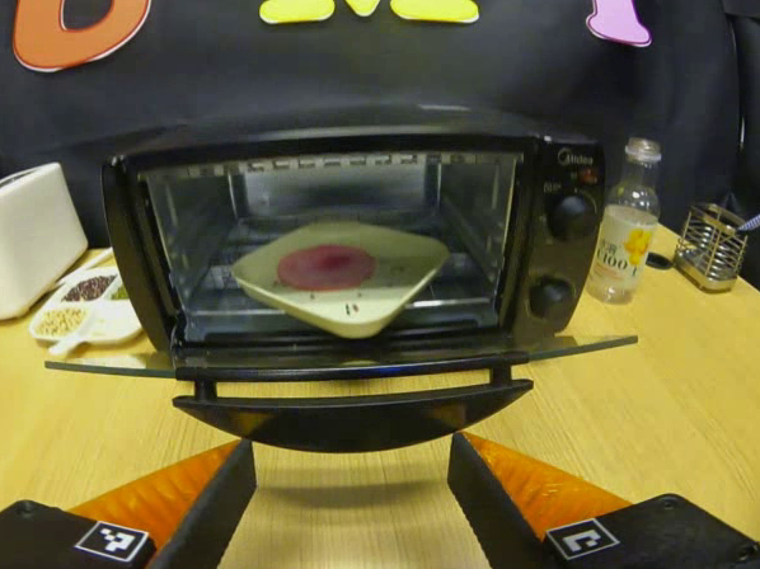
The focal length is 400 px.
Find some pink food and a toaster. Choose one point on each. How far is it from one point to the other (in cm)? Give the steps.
Pink food: pixel (323, 268), depth ≈ 32.6 cm
Toaster: pixel (18, 258), depth ≈ 34.7 cm
Gap across the image ≈ 36.3 cm
Depth gap = 34.7 - 32.6 = 2.1 cm
Distance = √(gap across the image² + depth gap²) = √(36.3² + 2.1²) = 36.4 cm
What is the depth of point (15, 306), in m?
0.344
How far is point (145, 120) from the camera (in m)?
0.512
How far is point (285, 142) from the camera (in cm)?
22.0
